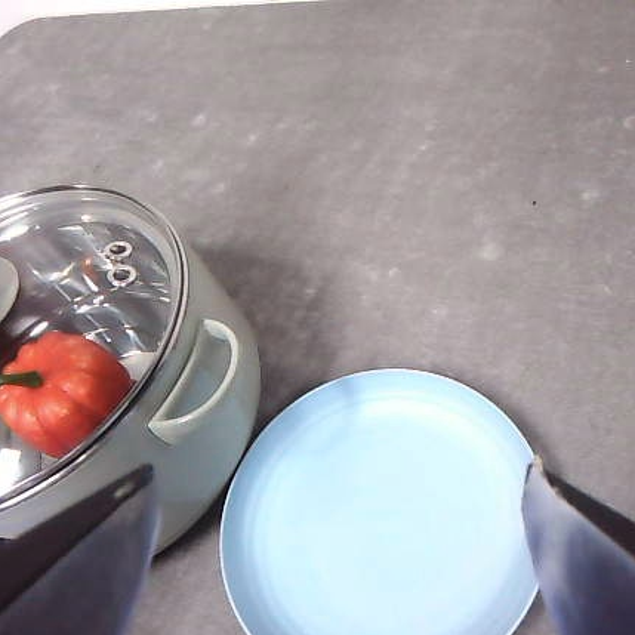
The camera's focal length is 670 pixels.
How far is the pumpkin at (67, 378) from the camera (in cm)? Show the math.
Actual size ~ 7.2 cm
Edge pixels: (18, 434), (97, 345)
Size in the image = sqrt((97 - 18)**2 + (434 - 345)**2) = 119 px
Depth = focal length * actual size / size in the image = 670 * 7.2 / 119 = 40.5 cm
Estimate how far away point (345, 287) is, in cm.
53.0
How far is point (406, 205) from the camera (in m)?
0.560
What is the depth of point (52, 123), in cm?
78.2
